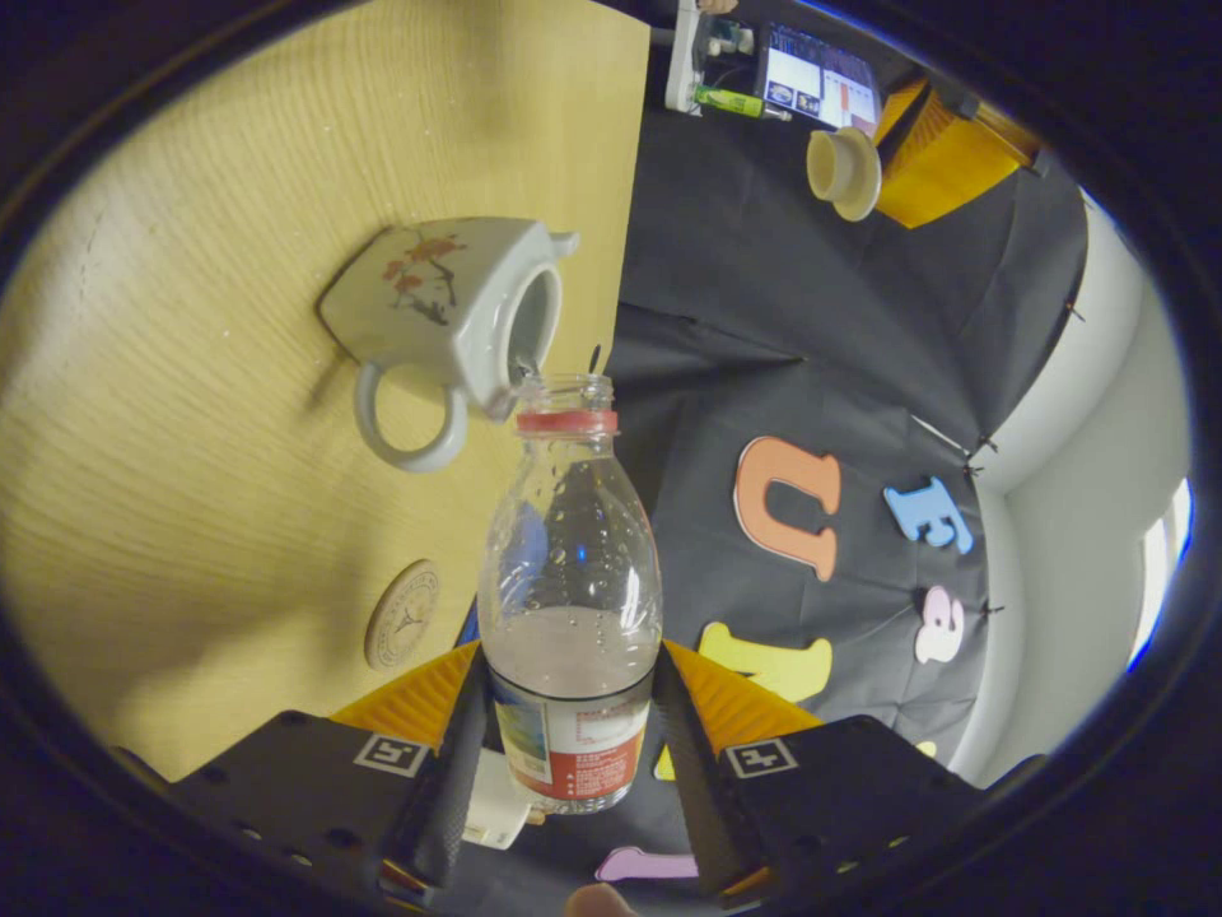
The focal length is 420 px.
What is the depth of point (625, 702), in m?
0.11
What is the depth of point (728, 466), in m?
0.72
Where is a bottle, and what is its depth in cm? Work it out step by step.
Location: (568, 571)
Opposite edges: (479, 594), (660, 594)
Size in pixels = 660 - 479 = 181 px
Actual size ~ 5.2 cm
Depth = focal length * actual size / size in pixels = 420 * 5.2 / 181 = 12.1 cm
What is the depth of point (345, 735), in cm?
6.9
